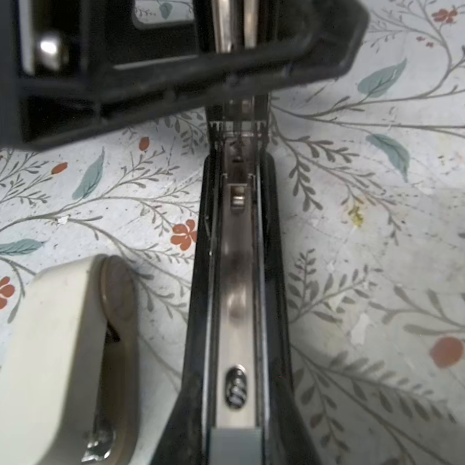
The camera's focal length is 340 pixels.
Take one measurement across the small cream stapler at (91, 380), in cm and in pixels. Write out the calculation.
True size ≈ 4.4 cm
Opposite edges: (5, 354), (140, 396)
Size in the image = √((140 − 5)² + (396 − 354)²) = 141 px
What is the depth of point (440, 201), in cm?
13.5
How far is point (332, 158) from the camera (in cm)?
15.6
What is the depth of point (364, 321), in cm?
11.6
